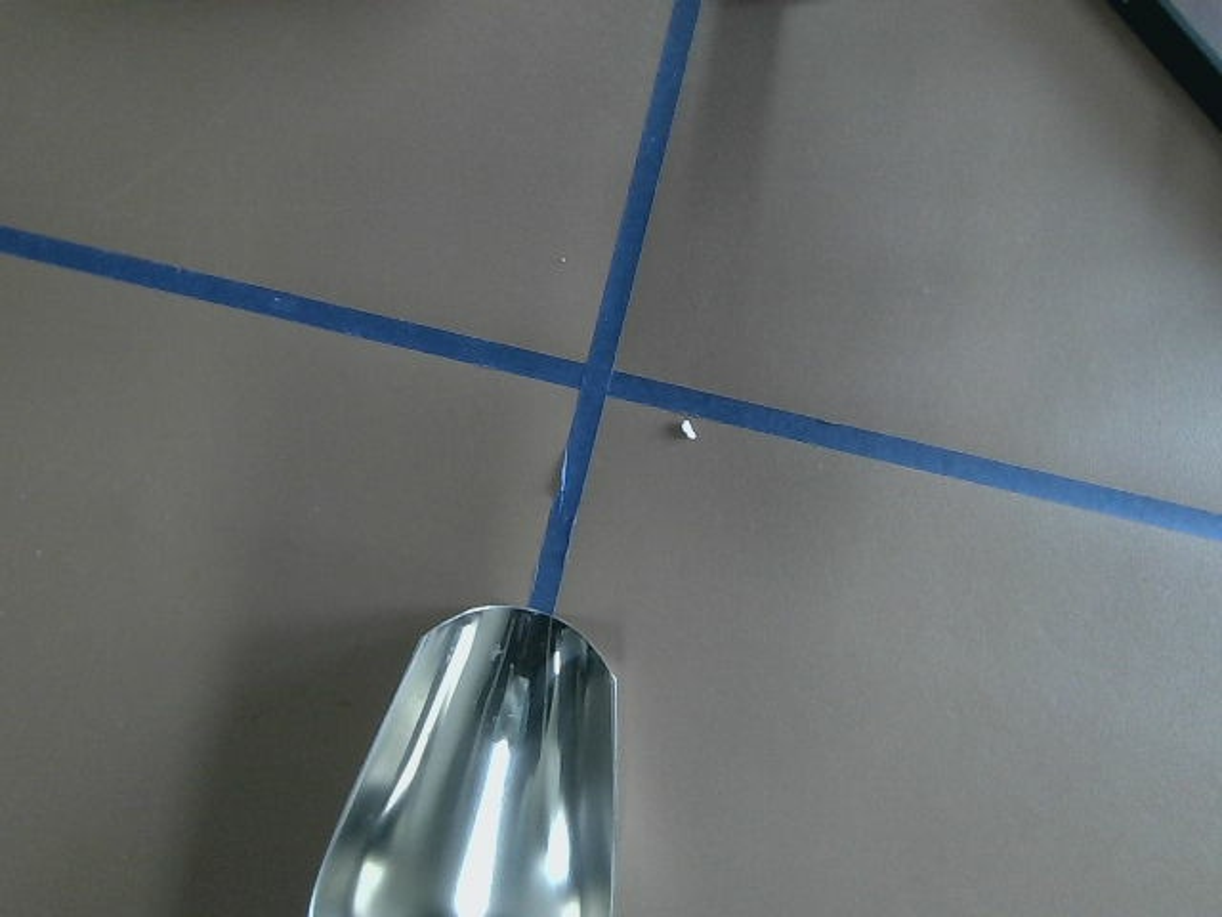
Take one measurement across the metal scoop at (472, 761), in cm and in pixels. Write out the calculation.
Physical size ≈ 8.7 cm
Edge pixels: (365, 761), (613, 761)
Size in pixels = 613 − 365 = 248 px
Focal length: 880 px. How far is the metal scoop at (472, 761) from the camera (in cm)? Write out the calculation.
Distance from the camera = focal length × physical size / size in pixels = 880 × 8.7 / 248 = 30.9 cm
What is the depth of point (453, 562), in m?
0.328
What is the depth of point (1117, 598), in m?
0.334
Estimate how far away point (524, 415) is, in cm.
33.1
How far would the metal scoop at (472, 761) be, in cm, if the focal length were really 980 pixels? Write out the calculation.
Distance from the camera = focal length × physical size / size in pixels = 980 × 8.7 / 248 = 34.4 cm
